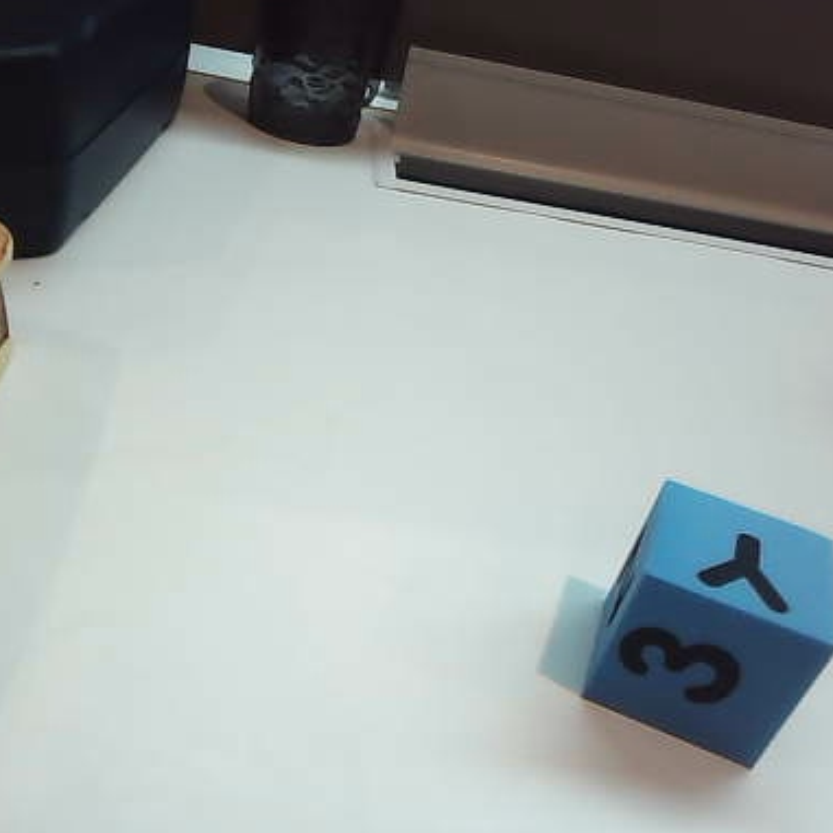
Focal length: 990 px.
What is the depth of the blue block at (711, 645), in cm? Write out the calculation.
Actual size ≈ 6.9 cm
Opposite edges: (673, 734), (768, 515)
Apparent size = √((768 - 673)² + (734 - 515)²) = 239 px
Distance = focal length × actual size / apparent size = 990 × 6.9 / 239 = 28.6 cm
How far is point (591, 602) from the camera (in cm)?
32.7
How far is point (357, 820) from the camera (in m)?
0.246
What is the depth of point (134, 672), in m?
0.270
